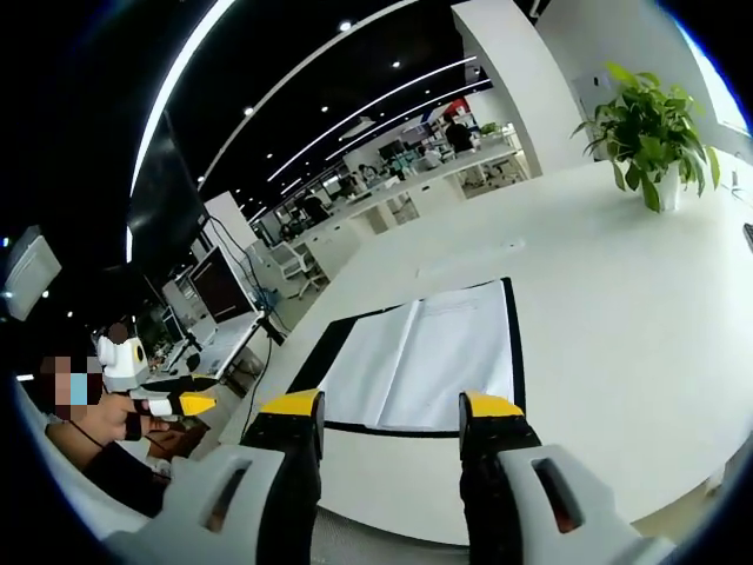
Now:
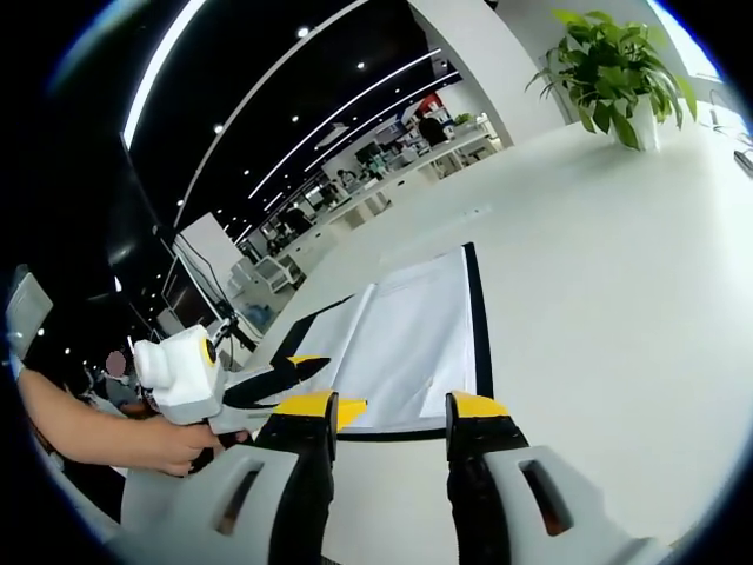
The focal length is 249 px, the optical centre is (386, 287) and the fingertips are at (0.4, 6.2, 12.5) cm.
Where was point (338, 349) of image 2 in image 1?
[390, 358]
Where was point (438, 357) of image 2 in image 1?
[487, 374]
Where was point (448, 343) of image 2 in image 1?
[495, 364]
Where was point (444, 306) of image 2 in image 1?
[489, 332]
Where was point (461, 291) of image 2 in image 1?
[502, 321]
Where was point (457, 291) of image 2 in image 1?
[499, 320]
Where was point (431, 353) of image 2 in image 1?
[481, 371]
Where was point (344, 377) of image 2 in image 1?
[400, 384]
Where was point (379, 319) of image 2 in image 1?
[430, 336]
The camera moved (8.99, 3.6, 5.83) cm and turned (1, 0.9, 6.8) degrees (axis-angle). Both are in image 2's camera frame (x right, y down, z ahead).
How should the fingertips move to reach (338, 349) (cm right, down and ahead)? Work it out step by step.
Same point in image 1: (390, 358)
Lens distortion: small
Without the rotation = (390, 358) rotated by (-1, -0.9, -6.8) degrees = (395, 362)
Shift in x = 395 − 338 = 57 px
Pixels from centre = 395 − 386 = 9 px
Depth = (focal length × move right − pixels from centre × move ahead) / shift = (249 × 8.99 − 9 × 5.83) / 57 = (2238.51 − 52.47) / 57 = 2186.04 / 57 = 38.4 cm
Right of the camera ≈ -7.7 cm
Down from the camera ≈ 9.8 cm
From the fingertips = (right, down, depth) − fingertips = (-7.7, 9.8, 38.4) − (0.4, 6.2, 12.5) = (-8.1, 3.6, 25.9) cm
Between the fingers? no
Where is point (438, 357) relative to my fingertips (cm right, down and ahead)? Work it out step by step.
Same point in image 1: (487, 374)
Lens distortion: too large to triangulate
Depth by eye ≈ 23.9 cm
Right of the camera ≈ 5.2 cm
Down from the camera ≈ 7.0 cm
From the fingertips = (right, down, depth) − fingertips = (5.2, 7.0, 23.9) − (0.4, 6.2, 12.5) = (4.8, 0.8, 11.4) cm
Between the fingers? no
